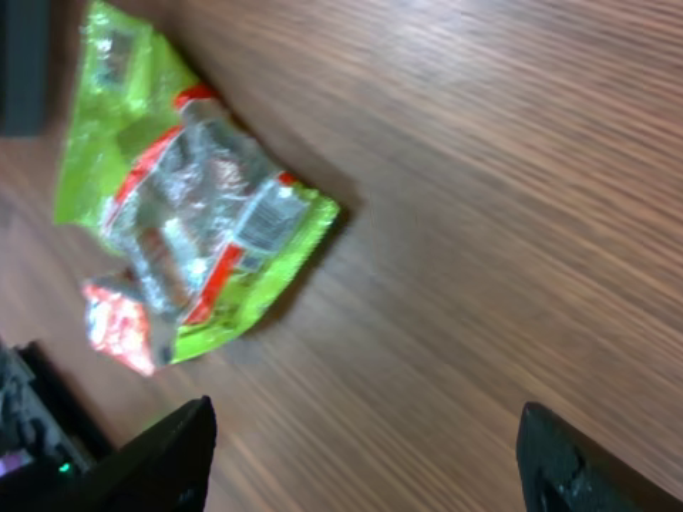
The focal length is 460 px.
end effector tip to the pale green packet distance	9.4 inches
